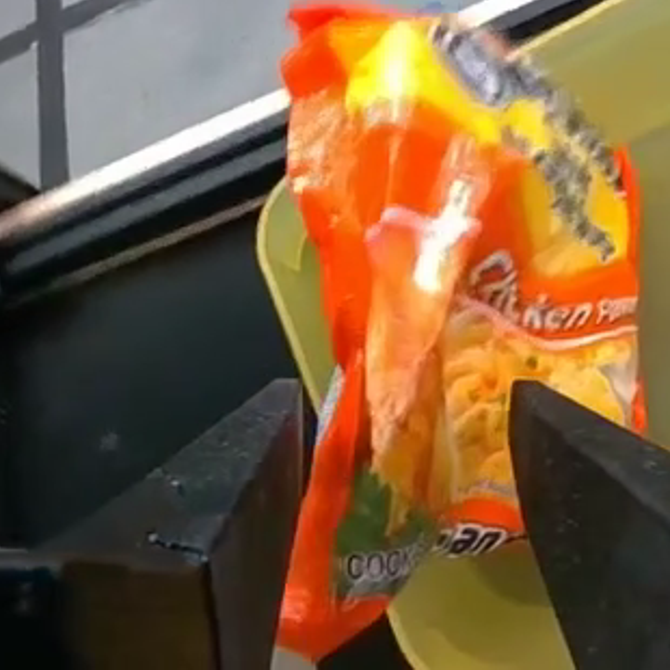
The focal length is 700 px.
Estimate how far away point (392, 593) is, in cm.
11.8
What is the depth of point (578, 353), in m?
0.144
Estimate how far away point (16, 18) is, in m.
1.660
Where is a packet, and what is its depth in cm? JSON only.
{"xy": [463, 191], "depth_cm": 11.3}
